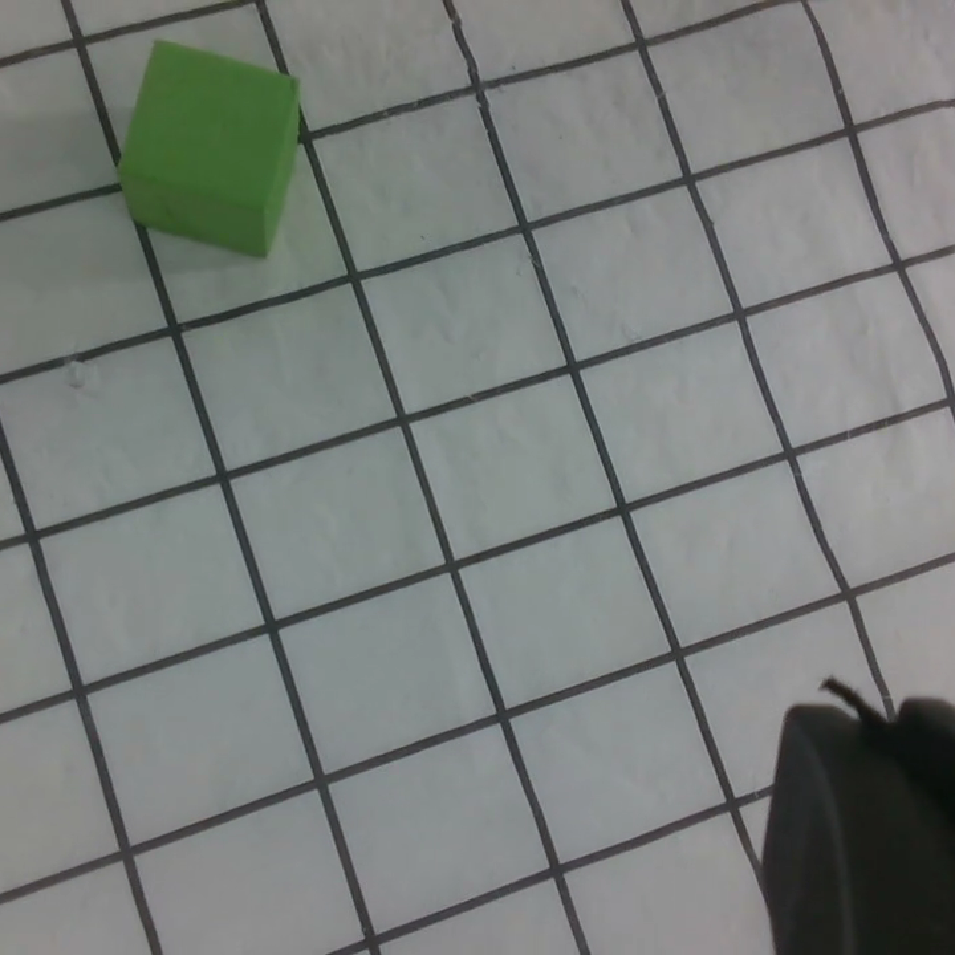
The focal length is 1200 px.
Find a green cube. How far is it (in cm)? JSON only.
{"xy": [214, 130], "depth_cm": 28.0}
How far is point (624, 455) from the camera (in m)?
0.32
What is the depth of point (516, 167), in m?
0.33
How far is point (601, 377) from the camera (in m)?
0.32
